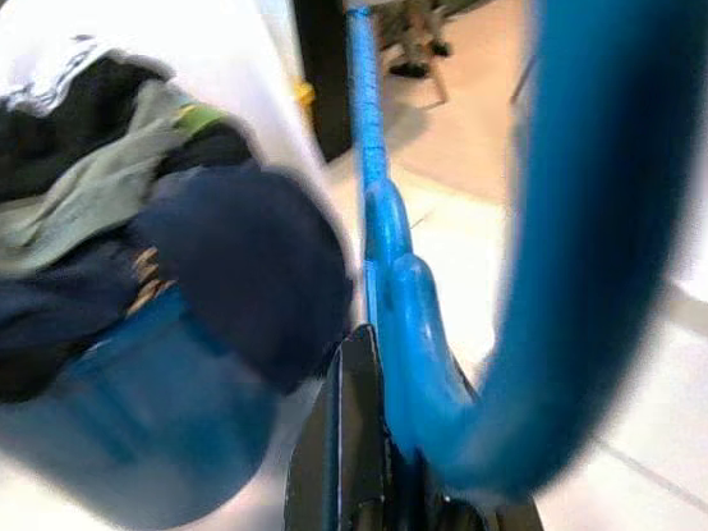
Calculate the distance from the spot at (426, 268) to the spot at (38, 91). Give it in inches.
Around 16.5 inches.
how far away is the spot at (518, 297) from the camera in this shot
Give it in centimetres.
Around 5.2 centimetres.
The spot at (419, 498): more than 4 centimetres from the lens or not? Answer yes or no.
Yes.
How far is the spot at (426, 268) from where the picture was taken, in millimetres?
Around 80 millimetres.
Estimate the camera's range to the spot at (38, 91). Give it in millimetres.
Around 386 millimetres.
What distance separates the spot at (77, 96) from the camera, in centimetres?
Around 36.9 centimetres.
